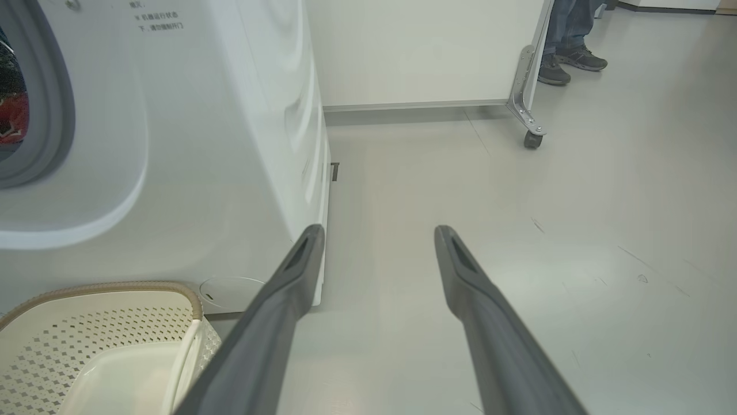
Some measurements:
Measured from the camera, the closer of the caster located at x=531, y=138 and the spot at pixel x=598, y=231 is the spot at pixel x=598, y=231.
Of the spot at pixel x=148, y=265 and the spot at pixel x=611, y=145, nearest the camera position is the spot at pixel x=148, y=265.
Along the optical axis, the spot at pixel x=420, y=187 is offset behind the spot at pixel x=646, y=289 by 0.20 meters.
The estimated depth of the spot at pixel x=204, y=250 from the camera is 0.31 meters.
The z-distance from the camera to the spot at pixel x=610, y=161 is 0.68 meters.
